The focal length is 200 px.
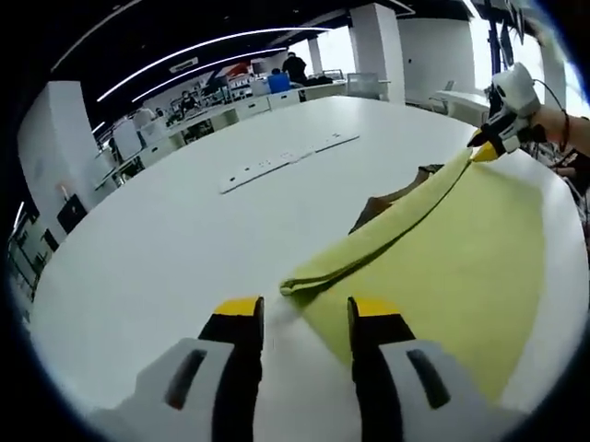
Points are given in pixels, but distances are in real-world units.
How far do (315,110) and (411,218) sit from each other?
2.055 ft

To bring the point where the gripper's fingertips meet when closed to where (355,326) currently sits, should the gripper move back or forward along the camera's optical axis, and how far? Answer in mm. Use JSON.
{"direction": "back", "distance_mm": 39}

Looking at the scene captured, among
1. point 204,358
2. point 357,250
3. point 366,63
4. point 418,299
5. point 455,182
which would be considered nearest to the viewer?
point 204,358

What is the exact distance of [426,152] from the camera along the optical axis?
28.3 centimetres

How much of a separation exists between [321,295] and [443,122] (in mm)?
618

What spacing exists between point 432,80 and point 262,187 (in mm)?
5218

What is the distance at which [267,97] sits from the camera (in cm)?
190.8

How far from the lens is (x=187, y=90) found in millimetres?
4314

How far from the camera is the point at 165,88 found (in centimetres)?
398.0

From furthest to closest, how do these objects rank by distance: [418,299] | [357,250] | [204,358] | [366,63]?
[366,63], [357,250], [418,299], [204,358]

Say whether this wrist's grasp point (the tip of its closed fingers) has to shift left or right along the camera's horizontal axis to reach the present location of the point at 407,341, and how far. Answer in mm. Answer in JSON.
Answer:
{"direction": "right", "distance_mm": 46}

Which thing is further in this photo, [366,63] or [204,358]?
[366,63]

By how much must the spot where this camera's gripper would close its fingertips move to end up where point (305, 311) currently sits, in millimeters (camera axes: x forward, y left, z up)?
(4, -4, -19)

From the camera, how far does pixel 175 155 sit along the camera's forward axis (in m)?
0.599

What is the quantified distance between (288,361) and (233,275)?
0.300 feet

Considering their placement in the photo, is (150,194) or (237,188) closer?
(237,188)

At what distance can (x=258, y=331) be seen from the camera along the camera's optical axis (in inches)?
3.06

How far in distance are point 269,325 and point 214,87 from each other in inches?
243.52

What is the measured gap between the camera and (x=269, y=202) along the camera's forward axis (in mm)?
241

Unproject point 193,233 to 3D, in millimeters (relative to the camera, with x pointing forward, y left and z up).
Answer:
(221, 142, -22)

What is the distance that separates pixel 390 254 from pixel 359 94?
2793 millimetres

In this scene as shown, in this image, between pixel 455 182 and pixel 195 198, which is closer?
pixel 455 182

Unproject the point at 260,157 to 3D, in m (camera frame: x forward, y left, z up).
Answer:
(0.360, 0.084, 0.112)

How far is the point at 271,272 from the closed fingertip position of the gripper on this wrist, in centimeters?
4.5

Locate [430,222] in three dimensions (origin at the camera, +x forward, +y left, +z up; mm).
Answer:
(163, -126, -6)

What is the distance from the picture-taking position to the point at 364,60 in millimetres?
3222

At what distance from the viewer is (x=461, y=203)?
0.564 feet
